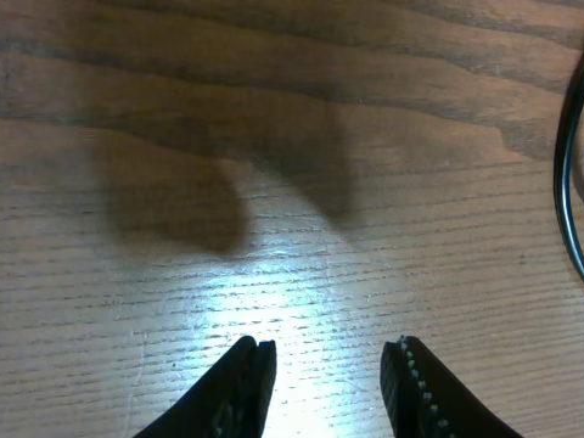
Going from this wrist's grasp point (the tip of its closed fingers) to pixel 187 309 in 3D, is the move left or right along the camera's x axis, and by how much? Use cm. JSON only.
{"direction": "left", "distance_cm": 3.9}

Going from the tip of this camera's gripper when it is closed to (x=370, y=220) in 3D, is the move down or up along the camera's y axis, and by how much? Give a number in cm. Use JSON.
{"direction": "up", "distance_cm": 3.3}

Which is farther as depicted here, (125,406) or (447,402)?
(125,406)

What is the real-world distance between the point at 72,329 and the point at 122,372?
0.065 ft

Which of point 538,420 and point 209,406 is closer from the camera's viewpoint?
point 209,406

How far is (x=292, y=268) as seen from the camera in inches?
4.82

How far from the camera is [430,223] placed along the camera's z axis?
125 mm

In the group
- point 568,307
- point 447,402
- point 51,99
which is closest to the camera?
point 447,402

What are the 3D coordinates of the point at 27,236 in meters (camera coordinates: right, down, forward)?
(-0.068, 0.005, 0.108)

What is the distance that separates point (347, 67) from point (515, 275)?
0.315 ft

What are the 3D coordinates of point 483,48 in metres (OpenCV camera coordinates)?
(0.057, -0.051, 0.112)

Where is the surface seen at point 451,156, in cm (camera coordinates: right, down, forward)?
(5.0, -2.0, 12.0)

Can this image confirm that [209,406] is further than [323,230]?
No

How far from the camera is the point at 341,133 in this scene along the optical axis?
0.113 meters

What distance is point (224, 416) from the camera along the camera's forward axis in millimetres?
66

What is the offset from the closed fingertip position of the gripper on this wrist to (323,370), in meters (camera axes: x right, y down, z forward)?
(0.002, 0.018, 0.041)

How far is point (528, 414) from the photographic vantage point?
160mm

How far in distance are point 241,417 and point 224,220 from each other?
5.3cm

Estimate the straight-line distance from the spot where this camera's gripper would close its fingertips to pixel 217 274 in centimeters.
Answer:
4.3

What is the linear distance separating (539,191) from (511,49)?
49mm

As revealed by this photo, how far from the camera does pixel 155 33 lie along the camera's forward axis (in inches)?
3.88

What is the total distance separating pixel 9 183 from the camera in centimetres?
10.4

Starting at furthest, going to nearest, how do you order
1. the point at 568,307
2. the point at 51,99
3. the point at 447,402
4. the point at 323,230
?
the point at 568,307, the point at 323,230, the point at 51,99, the point at 447,402

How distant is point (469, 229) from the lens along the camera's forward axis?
128 mm

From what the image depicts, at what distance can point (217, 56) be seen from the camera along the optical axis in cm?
10.2

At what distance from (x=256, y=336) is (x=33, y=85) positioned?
89 millimetres

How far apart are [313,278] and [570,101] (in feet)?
0.335
